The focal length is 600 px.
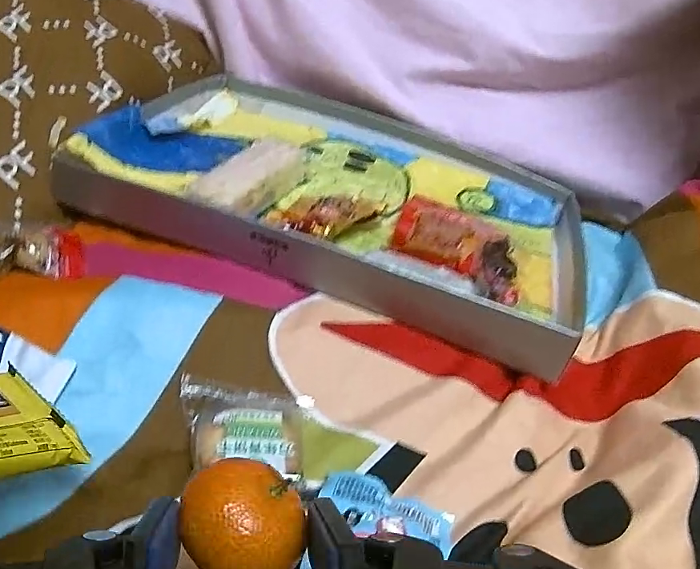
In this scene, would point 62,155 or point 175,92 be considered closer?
point 62,155

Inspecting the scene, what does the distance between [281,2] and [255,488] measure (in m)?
0.526

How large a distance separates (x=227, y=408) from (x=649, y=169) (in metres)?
0.492

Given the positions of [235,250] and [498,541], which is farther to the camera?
[235,250]

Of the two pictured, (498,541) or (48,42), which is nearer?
(498,541)

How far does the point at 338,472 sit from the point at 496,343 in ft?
0.388

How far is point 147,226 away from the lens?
36.4cm

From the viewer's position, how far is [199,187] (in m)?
0.362

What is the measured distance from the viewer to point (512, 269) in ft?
1.294

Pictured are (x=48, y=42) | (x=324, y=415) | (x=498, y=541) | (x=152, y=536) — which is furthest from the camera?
(x=48, y=42)

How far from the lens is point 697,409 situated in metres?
0.288

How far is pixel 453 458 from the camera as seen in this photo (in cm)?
29.1

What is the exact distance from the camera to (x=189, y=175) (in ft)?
1.441

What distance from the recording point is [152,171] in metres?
0.432

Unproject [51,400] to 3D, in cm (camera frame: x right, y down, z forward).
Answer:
(-14.3, 5.4, 25.8)

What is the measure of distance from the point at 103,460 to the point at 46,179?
0.231m

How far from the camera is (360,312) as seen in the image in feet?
1.121

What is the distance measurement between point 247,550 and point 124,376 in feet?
0.606

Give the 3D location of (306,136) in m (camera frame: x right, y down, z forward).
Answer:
(-0.037, -0.138, 0.546)

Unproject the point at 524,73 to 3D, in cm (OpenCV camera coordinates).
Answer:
(17.6, -20.9, 54.9)

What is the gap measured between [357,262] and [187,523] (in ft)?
0.696

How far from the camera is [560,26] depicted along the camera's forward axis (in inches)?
21.13

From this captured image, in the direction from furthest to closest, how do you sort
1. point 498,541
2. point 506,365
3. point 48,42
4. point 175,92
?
point 175,92
point 48,42
point 506,365
point 498,541
